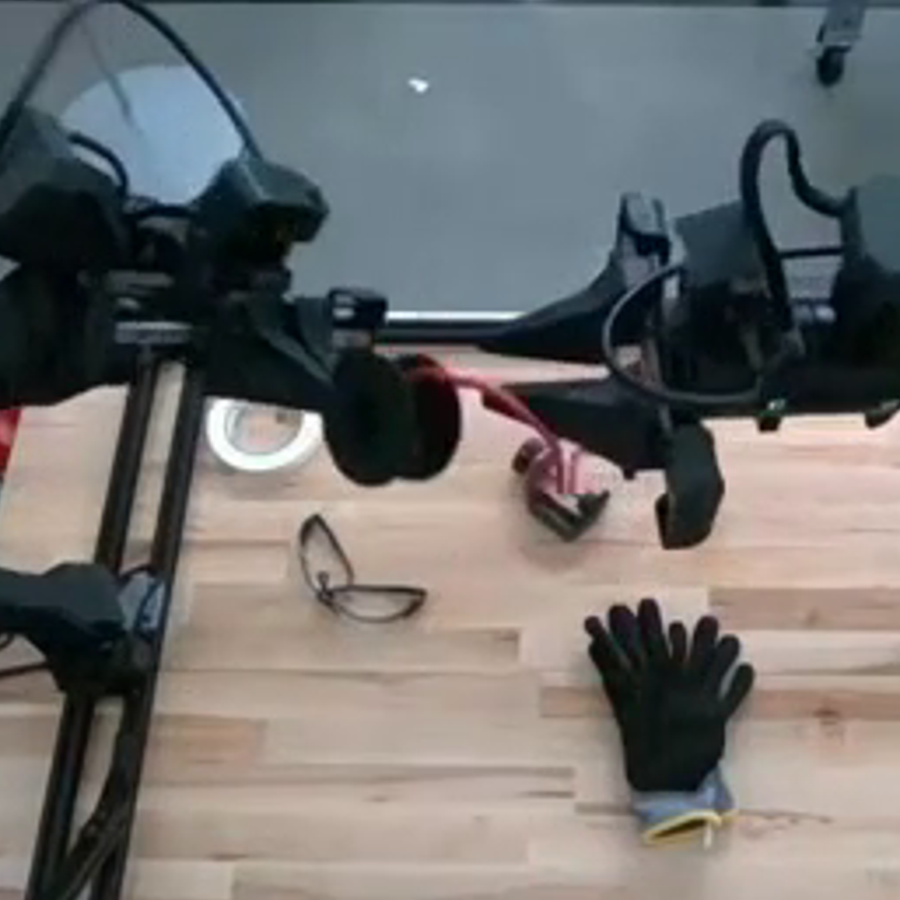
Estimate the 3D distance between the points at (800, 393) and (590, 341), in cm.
10.5
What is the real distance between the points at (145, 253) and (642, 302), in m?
0.28
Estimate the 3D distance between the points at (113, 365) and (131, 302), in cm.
3.4
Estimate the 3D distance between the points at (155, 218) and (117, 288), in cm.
12.7
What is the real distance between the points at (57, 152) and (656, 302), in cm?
31.2
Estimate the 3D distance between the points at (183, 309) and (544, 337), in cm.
20.1
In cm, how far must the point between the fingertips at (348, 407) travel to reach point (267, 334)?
5.6
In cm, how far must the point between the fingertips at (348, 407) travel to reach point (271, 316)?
6.4
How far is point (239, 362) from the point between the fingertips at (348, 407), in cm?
6.7
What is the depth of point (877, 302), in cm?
47.4
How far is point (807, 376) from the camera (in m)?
0.52
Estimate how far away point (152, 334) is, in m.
0.55
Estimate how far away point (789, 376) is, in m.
0.52
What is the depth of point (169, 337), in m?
0.56
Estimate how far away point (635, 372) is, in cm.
49.5
